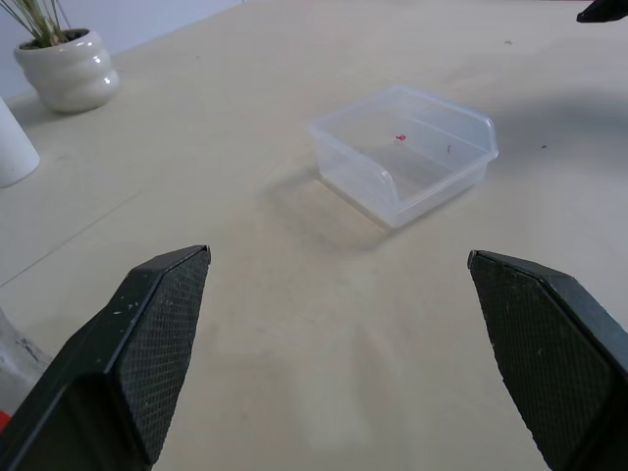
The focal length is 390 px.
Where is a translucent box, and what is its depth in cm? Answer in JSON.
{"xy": [404, 149], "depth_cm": 31.4}
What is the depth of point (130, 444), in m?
0.062
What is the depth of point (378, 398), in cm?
17.4
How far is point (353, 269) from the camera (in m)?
0.236
